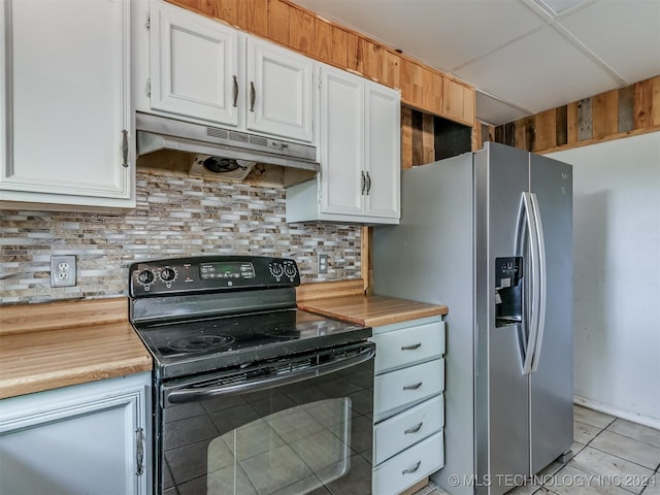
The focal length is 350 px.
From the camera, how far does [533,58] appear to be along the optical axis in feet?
7.29

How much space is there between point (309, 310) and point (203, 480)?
0.89 m

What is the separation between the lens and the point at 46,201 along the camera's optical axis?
3.70 feet

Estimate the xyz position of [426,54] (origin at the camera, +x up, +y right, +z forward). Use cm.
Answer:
(120, 60, 220)

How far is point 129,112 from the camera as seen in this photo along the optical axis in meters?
1.25

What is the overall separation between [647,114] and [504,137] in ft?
3.44

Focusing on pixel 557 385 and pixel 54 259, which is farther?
pixel 557 385

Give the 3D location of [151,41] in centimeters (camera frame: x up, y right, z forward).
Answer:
(76, -66, 131)

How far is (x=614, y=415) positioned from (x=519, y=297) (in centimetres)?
173

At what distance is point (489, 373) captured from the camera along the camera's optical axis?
165 centimetres

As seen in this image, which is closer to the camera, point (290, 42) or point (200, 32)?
point (200, 32)

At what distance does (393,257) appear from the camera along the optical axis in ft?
7.07

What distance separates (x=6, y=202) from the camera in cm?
115

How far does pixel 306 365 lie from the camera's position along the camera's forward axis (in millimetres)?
1230

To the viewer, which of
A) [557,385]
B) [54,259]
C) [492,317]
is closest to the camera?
[54,259]

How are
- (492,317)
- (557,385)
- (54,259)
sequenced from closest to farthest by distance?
(54,259), (492,317), (557,385)

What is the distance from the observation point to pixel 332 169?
1803mm

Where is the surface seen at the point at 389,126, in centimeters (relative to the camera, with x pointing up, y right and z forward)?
(70, 34, 205)

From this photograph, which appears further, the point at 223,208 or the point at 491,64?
the point at 491,64

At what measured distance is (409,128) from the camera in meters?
2.47

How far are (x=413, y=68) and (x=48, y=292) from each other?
228cm

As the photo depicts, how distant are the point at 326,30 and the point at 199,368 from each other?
5.84 feet

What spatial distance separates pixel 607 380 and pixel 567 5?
8.37ft
